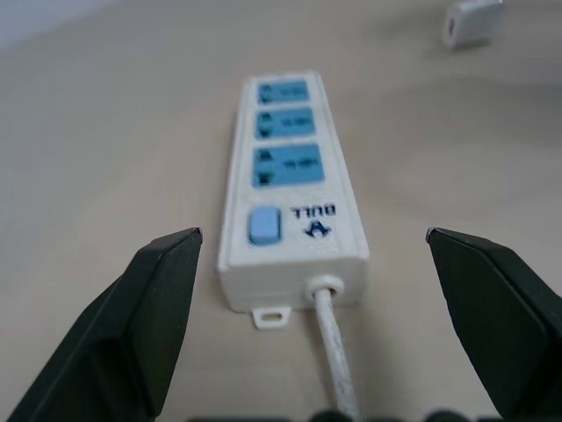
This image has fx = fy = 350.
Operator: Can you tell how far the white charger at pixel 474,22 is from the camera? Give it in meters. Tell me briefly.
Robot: Maybe 0.31 m.
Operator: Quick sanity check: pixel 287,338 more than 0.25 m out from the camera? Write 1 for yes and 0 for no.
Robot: 0
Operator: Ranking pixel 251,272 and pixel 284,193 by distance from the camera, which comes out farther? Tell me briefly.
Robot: Pixel 284,193, by depth.
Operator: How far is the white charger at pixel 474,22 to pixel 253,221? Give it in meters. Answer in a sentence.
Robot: The distance is about 0.31 m.
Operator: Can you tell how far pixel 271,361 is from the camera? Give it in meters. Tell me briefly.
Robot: Around 0.14 m.
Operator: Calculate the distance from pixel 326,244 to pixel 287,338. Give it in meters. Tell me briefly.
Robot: Looks like 0.04 m.
